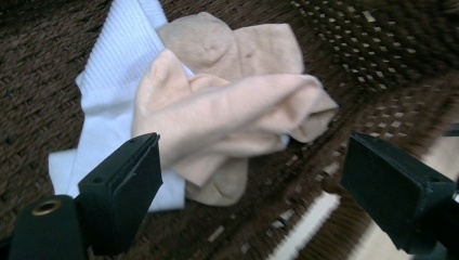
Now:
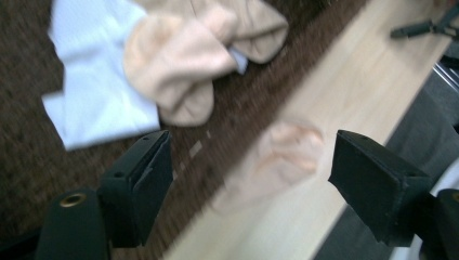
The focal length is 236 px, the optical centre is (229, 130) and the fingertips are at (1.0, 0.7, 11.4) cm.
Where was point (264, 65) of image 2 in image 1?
[304, 145]
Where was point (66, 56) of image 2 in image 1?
[90, 106]
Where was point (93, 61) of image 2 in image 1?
[119, 114]
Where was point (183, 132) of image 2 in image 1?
[207, 214]
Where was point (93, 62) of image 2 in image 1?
[118, 115]
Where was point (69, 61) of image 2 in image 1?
[92, 112]
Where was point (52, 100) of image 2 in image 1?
[60, 154]
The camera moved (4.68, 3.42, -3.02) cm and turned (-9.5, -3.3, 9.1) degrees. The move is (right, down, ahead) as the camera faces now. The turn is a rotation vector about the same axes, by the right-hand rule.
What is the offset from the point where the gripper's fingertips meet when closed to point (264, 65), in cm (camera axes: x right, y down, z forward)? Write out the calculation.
Match in image 1: (304, 145)
Lens distortion: small
Without the rotation = (304, 145) rotated by (9.5, 3.3, -9.1) degrees = (318, 92)
Disparity in x = 318 - 264 = 54 px
Pixels from centre = 318 - 229 = 89 px
Depth = (focal length * move right - pixels from centre * move ahead) / disparity = (236 * 4.68 - 89 * (-3.02)) / 54 = (1104.48 - (-268.78)) / 54 = 1373.26 / 54 = 25.4 cm
Right of the camera = (x - centre x) * depth / focal length = (264 - 229) * 25.4 / 236 = 3.8 cm
Down from the camera = (y - centre y) * depth / focal length = (65 - 130) * 25.4 / 236 = -7.0 cm
Offset = (right, down, depth) - fingertips = (3.8, -7.0, 25.4) - (1.0, 0.7, 11.4) = (2.8, -7.7, 14.0) cm
Would closing now pinch that exact spot? no
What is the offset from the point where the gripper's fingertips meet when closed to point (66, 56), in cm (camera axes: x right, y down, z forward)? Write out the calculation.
Match in image 1: (90, 106)
Lens distortion: small
Without the rotation = (90, 106) rotated by (9.5, 3.3, -9.1) degrees = (100, 88)
Disparity in x = 100 - 66 = 34 px
Pixels from centre = 100 - 229 = -129 px
Depth = (focal length * move right - pixels from centre * move ahead) / disparity = (236 * 4.68 - (-129) * (-3.02)) / 34 = (1104.48 - 389.58) / 34 = 714.9 / 34 = 21.0 cm
Right of the camera ≈ -14.7 cm
Down from the camera ≈ -6.6 cm
Offset = (right, down, depth) - fingertips = (-14.7, -6.6, 21.0) - (1.0, 0.7, 11.4) = (-15.7, -7.3, 9.6) cm
Would closing now pinch that exact spot? no
